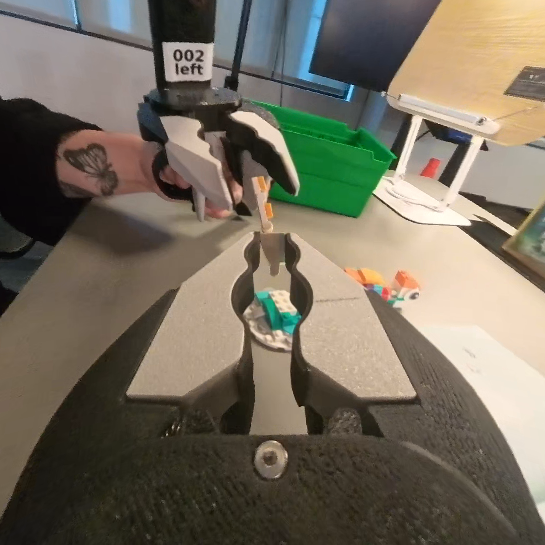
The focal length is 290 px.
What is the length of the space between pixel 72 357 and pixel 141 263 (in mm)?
101

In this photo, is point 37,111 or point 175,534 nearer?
point 175,534

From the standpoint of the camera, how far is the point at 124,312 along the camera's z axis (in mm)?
213

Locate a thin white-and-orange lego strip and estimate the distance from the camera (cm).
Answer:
(263,205), 15.0 cm

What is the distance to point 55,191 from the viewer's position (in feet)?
0.93

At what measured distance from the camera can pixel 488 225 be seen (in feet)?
1.86

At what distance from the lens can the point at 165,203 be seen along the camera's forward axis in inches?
13.82

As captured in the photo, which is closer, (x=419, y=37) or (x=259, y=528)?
(x=259, y=528)

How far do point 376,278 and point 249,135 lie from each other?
0.553ft

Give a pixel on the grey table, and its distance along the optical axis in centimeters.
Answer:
(80,289), 22.0 centimeters

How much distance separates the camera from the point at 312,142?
0.37 metres

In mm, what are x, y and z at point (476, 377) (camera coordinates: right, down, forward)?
(160, 82, 230)

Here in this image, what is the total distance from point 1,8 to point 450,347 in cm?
334.9

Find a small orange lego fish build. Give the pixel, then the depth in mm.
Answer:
(402,281), 272 mm

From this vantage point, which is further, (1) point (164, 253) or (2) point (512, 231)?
(2) point (512, 231)

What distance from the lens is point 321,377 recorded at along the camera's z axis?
0.228 ft

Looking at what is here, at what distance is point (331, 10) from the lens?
114.4 cm

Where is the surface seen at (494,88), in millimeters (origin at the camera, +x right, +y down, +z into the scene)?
(339, -284, 426)

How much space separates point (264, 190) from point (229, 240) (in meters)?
0.17

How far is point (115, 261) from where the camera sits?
25.3 cm
